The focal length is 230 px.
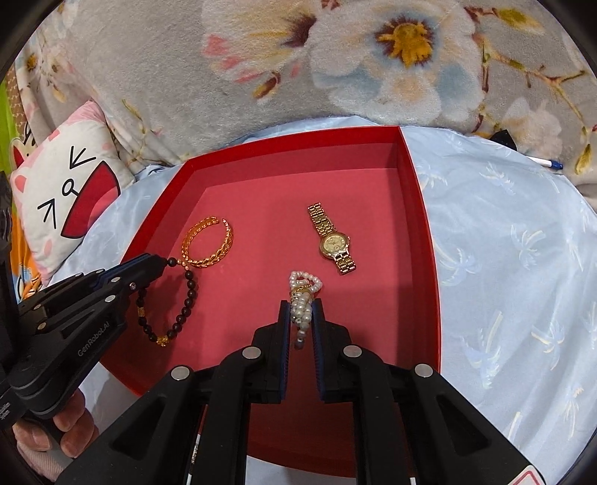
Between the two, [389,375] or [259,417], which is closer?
[389,375]

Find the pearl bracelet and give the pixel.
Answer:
(303, 299)

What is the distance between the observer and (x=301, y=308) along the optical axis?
0.416ft

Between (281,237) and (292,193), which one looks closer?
(281,237)

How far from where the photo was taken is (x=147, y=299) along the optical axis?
195mm

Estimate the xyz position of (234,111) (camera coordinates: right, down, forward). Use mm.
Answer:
(-105, -223, 311)

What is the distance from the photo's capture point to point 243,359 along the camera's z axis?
0.074m

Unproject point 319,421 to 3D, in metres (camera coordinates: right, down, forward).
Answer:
(0.012, 0.104, 0.112)

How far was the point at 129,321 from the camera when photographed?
6.68 inches

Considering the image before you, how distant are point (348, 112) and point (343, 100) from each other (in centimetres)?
2.0

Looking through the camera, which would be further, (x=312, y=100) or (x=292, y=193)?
(x=312, y=100)

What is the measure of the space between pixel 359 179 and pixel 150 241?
0.219 metres

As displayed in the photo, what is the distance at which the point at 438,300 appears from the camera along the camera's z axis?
0.088m

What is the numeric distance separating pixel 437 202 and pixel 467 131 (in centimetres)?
17.8

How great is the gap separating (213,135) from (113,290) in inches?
13.77

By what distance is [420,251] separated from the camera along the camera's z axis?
4.92 inches

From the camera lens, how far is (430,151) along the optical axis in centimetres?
21.8

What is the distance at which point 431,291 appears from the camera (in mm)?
97
